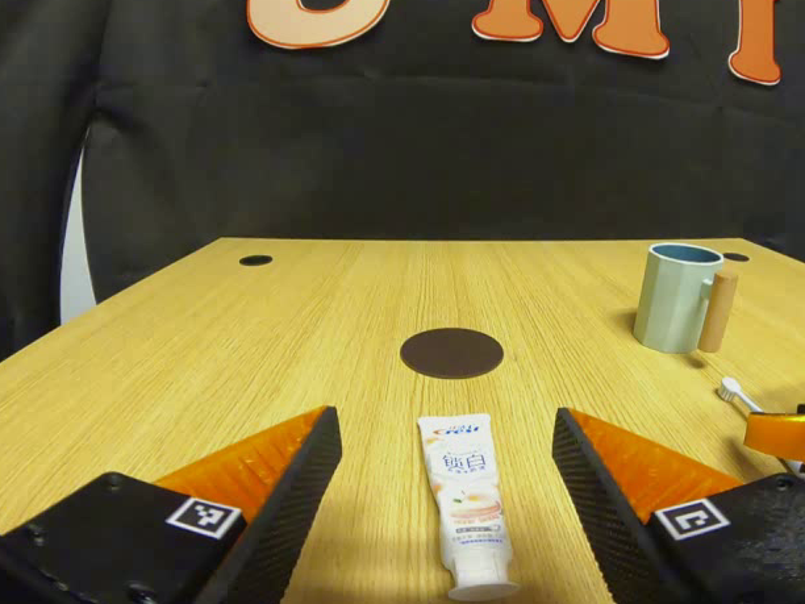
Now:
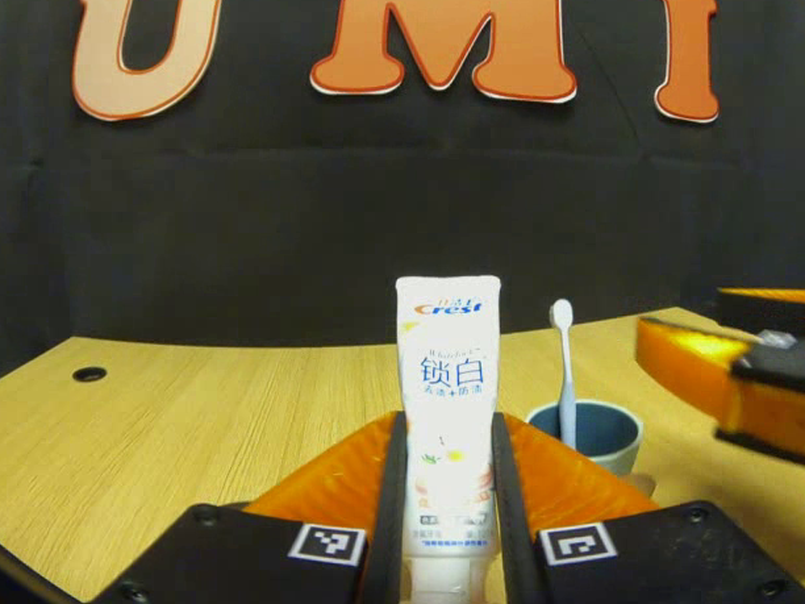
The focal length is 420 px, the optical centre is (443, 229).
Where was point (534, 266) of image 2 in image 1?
[631, 186]
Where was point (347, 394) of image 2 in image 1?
[494, 272]
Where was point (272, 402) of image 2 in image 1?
[433, 271]
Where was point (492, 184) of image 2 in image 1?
[604, 118]
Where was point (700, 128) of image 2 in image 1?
[765, 88]
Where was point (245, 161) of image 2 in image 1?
[414, 86]
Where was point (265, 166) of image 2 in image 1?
[430, 91]
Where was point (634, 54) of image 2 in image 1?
[713, 26]
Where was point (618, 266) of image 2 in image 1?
[697, 192]
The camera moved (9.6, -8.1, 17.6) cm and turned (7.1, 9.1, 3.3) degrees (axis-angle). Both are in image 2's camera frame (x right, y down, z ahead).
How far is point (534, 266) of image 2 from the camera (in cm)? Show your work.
Match in image 1: (631, 186)
Lens distortion: too large to triangulate
Estimated depth ≈ 64.4 cm
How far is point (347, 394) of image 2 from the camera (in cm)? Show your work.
Match in image 1: (494, 272)
Lens distortion: too large to triangulate
Estimated depth ≈ 47.1 cm
